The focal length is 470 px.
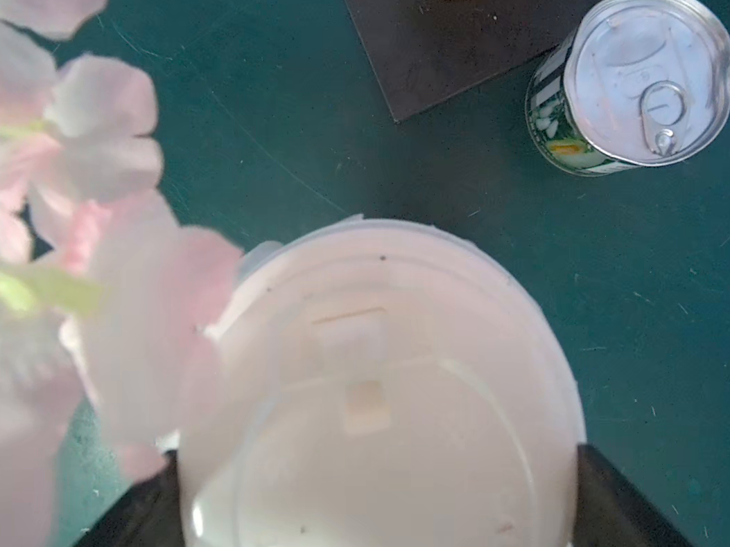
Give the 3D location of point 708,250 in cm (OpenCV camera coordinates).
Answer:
(19.8, -1.3, 26.9)

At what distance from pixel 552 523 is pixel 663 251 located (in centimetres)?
23.3

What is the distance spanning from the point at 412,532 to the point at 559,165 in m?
0.222

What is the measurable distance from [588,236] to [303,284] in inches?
9.07

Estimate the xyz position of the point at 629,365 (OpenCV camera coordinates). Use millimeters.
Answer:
(153, 49, 276)

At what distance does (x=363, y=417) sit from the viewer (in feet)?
0.287

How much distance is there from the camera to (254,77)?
269 millimetres

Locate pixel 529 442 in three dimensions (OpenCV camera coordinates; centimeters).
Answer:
(3.0, 2.9, 8.9)

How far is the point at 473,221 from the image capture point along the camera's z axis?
27.2 centimetres

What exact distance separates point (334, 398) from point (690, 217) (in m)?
0.269

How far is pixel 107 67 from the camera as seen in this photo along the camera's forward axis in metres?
0.068

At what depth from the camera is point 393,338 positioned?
0.088 meters

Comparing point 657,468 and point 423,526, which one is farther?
point 657,468

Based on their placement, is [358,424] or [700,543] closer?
[358,424]

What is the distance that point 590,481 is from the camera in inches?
3.57

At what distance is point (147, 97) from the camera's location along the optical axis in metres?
0.069

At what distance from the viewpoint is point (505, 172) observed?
0.269m

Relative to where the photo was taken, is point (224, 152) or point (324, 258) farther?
point (224, 152)

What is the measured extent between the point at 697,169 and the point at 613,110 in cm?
9.9

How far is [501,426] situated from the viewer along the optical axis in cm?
8.8
